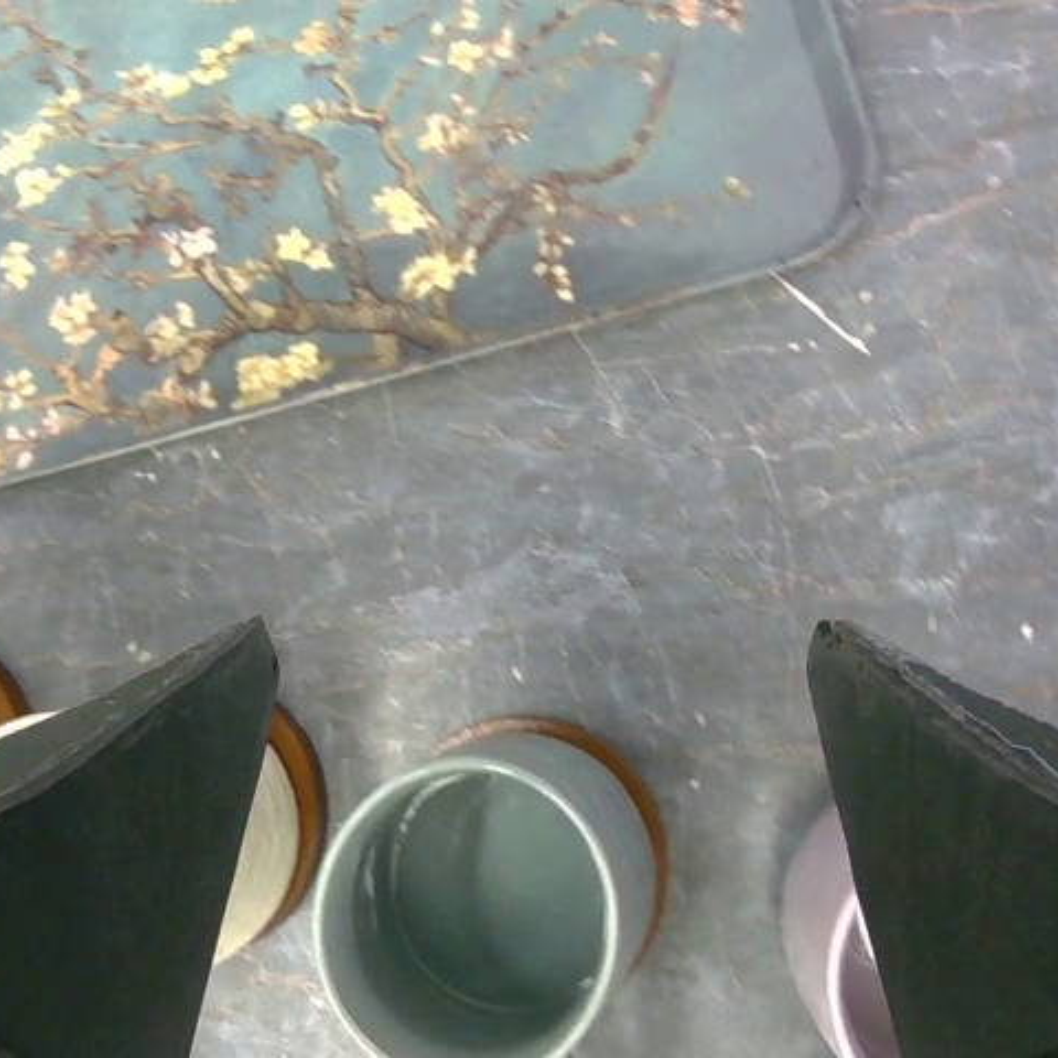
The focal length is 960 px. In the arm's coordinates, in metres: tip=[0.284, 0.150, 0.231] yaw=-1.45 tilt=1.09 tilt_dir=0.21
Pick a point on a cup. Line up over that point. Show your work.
Cup: pixel (497, 865)
Spot straight below the gripper: (644, 686)
Gap right in the image ≈ -0.056 m
Gap up in the image ≈ -0.067 m
Image right, in the arm's axes = (cos(yaw), sin(yaw)) = (cos(-1.45), sin(-1.45)) = (0.121, -0.993)
Image up, in the arm's axes = (-sin(yaw), cos(yaw)) = (0.993, 0.121)
Move = gap right · image right + gap up · image up = -0.056 · (0.121, -0.993) + (-0.067) · (0.993, 0.121) = (-0.073, 0.048) m
New position = tip + move = (0.284, 0.150) + (-0.073, 0.048) = (0.211, 0.198) m
Length of the move = √((-0.073)² + 0.048²) = 0.087 m
Lined up before the move (within 0.02 m)? 0.087 ≥ 0.02, so no
